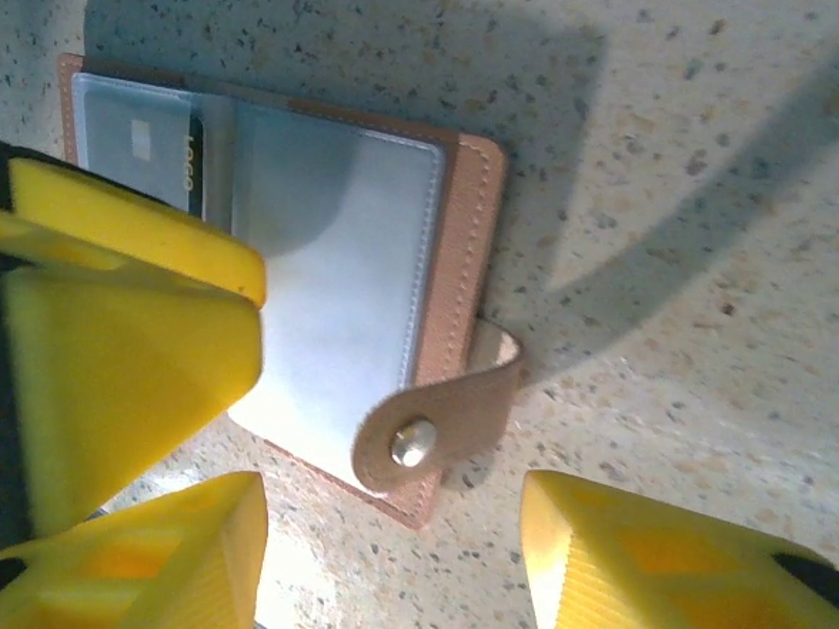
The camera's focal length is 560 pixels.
The side of the gripper that the dark card at 191,167 is on is the left.
In the gripper frame, the vertical correction needed to align with the dark card at 191,167 is 3.5 centimetres up.
